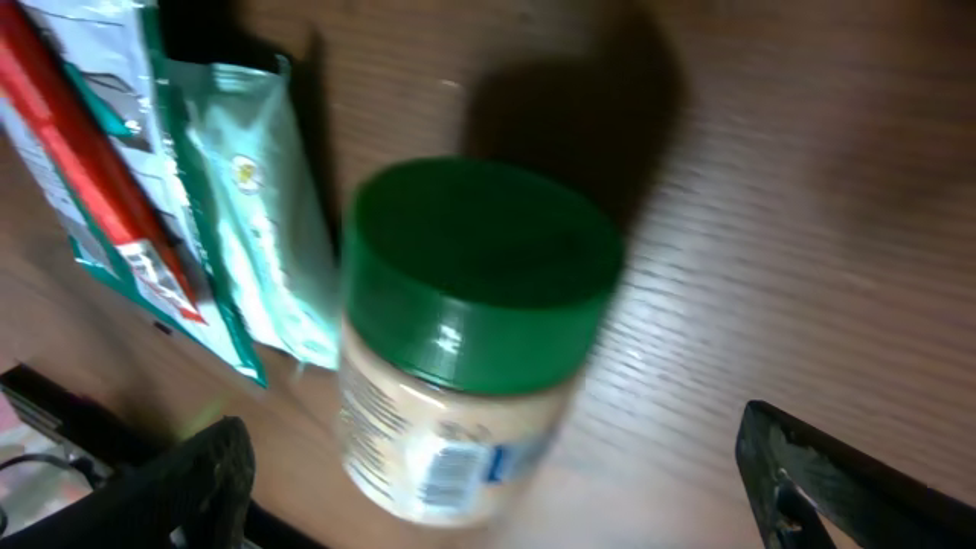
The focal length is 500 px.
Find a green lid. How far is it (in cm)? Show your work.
Location: (482, 256)
Endpoints: (346, 230), (599, 319)
Apparent span = √((599 - 346)² + (319 - 230)²) = 268 px
Actual span ≈ 5.7 cm
Distance from the camera = focal length × actual span / apparent span = 500 × 5.7 / 268 = 10.6 cm
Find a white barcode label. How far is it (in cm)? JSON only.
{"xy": [455, 471], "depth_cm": 11.7}
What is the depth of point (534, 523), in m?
0.223
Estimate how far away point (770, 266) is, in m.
0.126
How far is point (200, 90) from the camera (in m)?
0.158
